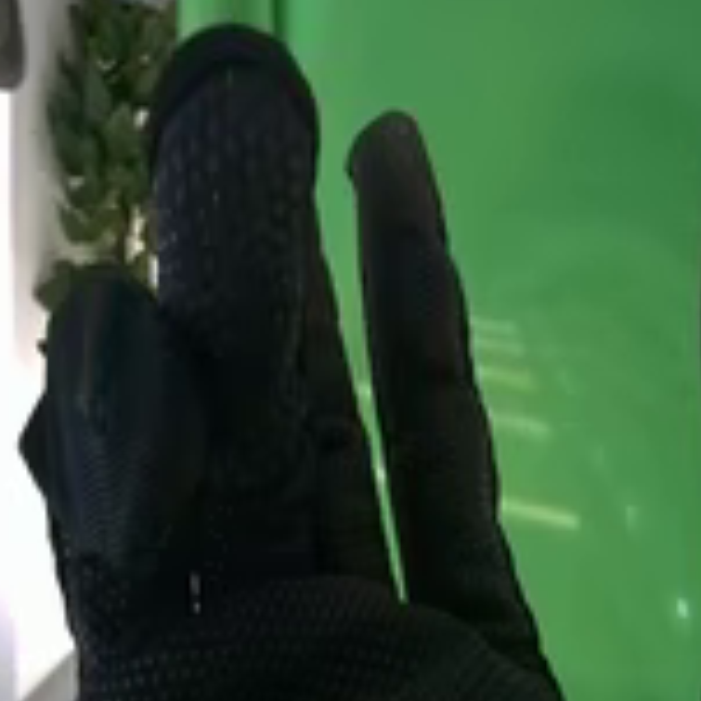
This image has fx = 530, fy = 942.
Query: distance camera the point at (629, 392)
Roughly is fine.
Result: 104 cm
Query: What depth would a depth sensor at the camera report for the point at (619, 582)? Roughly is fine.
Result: 107 cm
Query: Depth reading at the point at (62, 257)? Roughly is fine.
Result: 271 cm
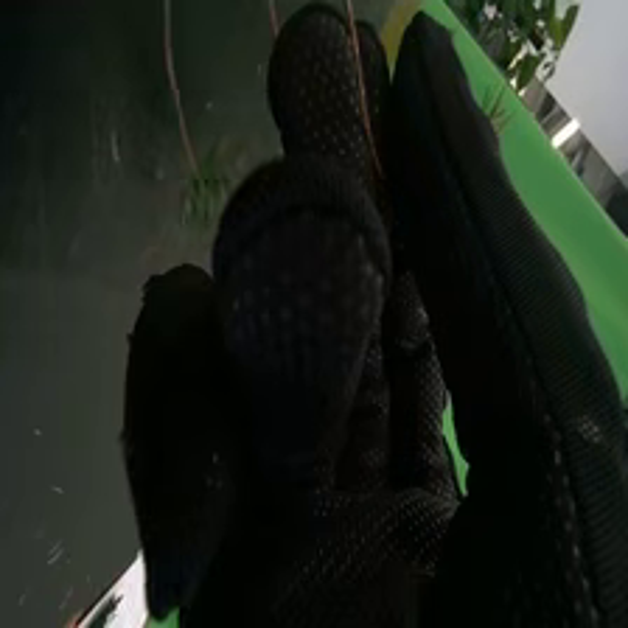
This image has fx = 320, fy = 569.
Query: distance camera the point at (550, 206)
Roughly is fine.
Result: 117 cm
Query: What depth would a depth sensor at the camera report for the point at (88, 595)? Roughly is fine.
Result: 21 cm
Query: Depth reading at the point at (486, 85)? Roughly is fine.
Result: 119 cm
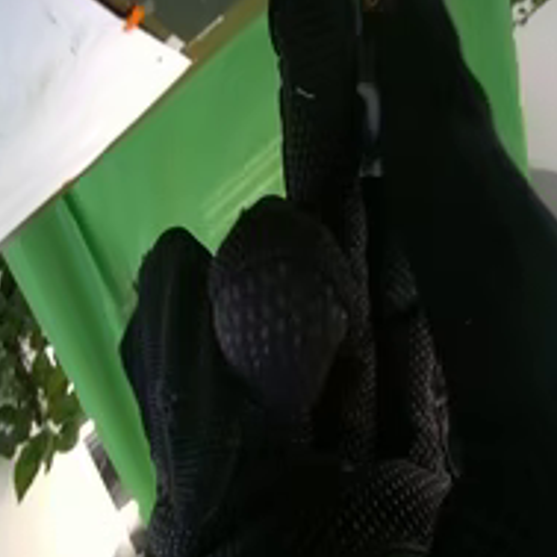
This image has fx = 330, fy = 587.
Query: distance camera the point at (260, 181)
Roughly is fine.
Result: 128 cm
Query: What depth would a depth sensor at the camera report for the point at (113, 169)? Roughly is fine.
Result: 127 cm
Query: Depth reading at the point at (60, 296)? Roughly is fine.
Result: 127 cm
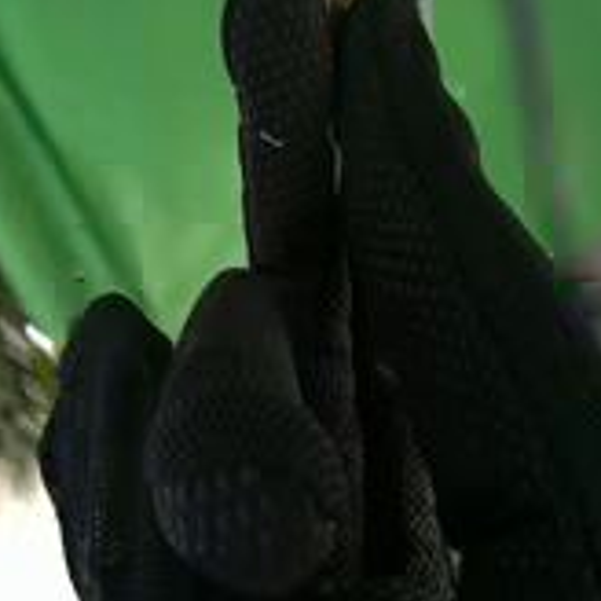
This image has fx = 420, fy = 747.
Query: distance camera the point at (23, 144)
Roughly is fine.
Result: 118 cm
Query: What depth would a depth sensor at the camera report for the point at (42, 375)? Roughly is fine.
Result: 254 cm
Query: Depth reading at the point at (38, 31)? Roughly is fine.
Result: 110 cm
